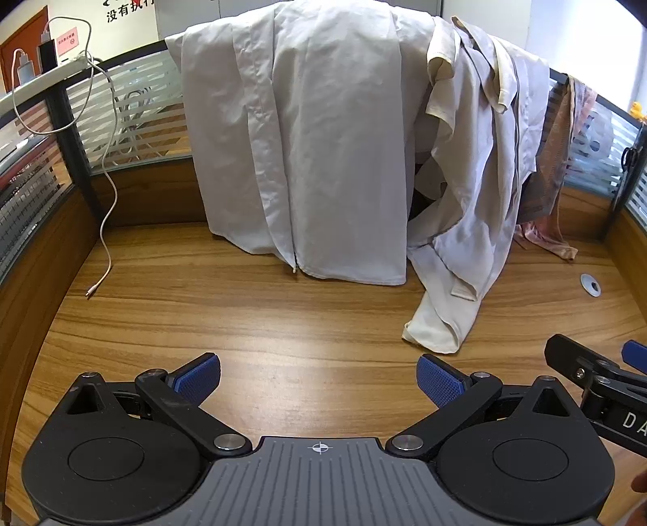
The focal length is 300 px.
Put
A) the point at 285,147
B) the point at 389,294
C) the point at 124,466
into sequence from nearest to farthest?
the point at 124,466 < the point at 285,147 < the point at 389,294

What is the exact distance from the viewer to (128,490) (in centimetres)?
3.7

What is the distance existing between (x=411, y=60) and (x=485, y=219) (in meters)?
0.298

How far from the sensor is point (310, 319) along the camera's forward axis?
0.406m

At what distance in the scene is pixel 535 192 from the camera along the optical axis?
443 mm

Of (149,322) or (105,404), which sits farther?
(149,322)

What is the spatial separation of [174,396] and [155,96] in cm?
48.8

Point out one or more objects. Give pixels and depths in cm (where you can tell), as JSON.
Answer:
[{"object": "white cable", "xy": [102, 229]}, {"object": "large pale sheet-like garment", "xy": [324, 154], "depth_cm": 34.3}, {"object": "cream shirt", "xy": [473, 194]}]

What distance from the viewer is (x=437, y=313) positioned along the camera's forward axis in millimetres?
405

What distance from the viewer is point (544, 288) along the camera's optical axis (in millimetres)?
442

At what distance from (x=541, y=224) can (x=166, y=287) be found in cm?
74.0

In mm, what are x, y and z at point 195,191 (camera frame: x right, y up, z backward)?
(-224, 149, -491)

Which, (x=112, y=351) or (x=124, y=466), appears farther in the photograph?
(x=112, y=351)

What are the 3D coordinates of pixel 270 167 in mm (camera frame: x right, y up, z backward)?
(-66, 145, -384)

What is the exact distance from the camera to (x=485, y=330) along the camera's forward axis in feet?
1.281

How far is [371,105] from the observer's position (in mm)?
299

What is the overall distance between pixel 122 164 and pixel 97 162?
64 mm

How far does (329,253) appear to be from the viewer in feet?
1.395
